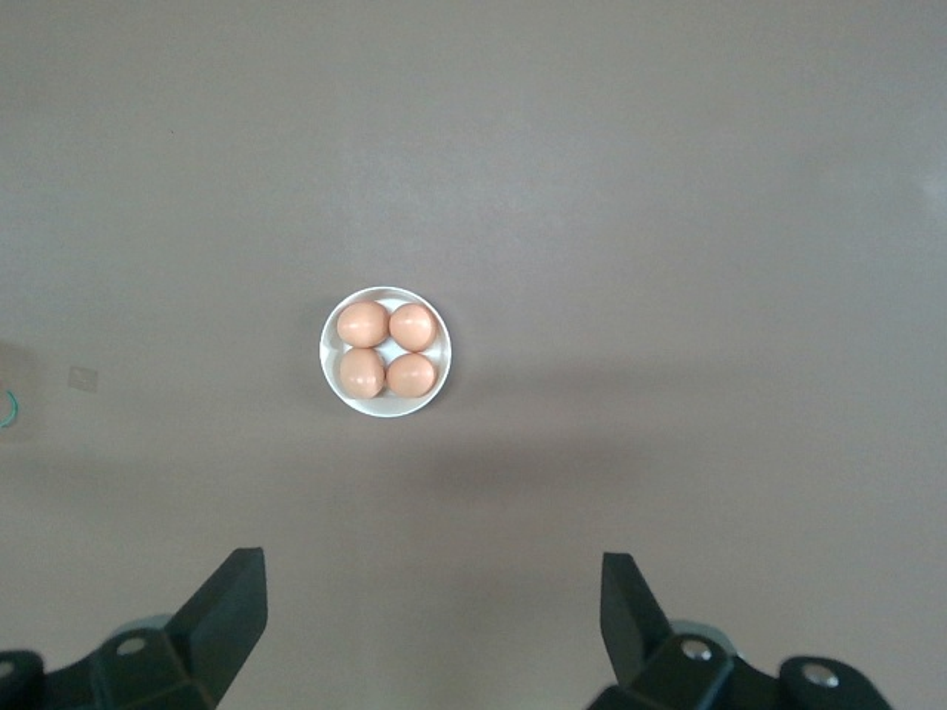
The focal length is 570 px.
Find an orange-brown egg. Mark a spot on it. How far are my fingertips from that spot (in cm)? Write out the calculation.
Where the fingertips would meet: pixel (439, 565), depth ≈ 16.4 cm
Orange-brown egg: pixel (360, 366), depth ≈ 52.2 cm
Ahead = object depth - fingertip depth = 52.2 - 16.4 = 35.8 cm
Right of the fingertips ≈ -9.5 cm
Down from the fingertips ≈ -5.2 cm
Straight-line distance = √(ahead² + right² + down²) = √(35.8² + (-9.5)² + (-5.2)²) = 37.4 cm
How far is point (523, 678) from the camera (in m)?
0.612
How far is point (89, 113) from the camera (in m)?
0.539
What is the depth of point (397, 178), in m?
0.542
